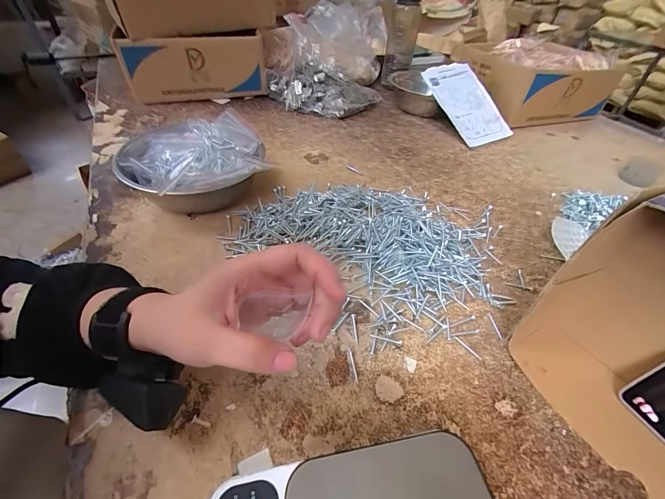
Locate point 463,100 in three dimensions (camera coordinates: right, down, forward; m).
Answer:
(0.306, -0.346, 0.722)

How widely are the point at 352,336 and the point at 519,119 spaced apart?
0.75 metres

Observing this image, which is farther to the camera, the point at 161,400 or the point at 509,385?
the point at 509,385

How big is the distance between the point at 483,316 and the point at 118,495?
37.4cm

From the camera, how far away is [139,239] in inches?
16.37

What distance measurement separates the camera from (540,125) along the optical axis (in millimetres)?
781

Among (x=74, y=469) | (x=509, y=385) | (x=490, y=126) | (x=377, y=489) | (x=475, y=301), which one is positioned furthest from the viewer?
(x=490, y=126)

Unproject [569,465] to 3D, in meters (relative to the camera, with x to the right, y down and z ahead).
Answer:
(0.197, 0.180, 0.258)

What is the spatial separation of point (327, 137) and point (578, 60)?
699mm

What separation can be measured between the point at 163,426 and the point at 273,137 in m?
0.57

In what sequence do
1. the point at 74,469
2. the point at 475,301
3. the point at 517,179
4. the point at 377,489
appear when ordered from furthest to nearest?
the point at 517,179, the point at 475,301, the point at 74,469, the point at 377,489

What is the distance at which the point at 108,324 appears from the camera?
0.21 meters

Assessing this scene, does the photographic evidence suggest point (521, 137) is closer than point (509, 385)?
No

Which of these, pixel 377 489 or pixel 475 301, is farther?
pixel 475 301

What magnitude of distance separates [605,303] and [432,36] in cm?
262.1

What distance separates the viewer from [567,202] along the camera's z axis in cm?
53.5

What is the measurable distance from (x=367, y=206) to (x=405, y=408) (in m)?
0.30

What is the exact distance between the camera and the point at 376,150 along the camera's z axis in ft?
2.13

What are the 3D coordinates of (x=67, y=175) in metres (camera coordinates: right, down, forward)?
(-1.634, -0.456, 1.908)

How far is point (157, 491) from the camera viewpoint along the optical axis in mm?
228

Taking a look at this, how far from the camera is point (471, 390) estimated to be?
0.982ft

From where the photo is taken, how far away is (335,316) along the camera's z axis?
0.596 ft

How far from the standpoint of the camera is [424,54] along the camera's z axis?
1.19 m
